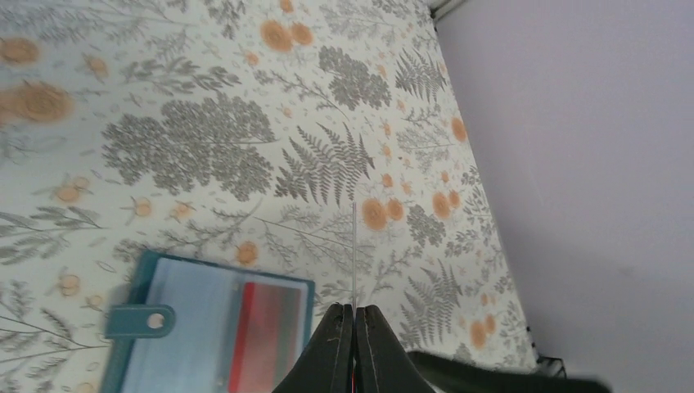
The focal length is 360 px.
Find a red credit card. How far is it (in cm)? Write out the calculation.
Position in the image: (268, 317)
Edge pixels: (236, 336), (295, 345)
Size in the image = sqrt((295 - 236)^2 + (345 - 336)^2) = 60 px
Actual size ≈ 5.3 cm
Depth = focal length * actual size / size in the image = 360 * 5.3 / 60 = 31.8 cm
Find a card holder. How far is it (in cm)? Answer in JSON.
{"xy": [208, 331], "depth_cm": 27.0}
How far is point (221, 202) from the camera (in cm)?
31.6
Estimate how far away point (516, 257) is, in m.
0.685
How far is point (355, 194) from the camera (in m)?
0.427
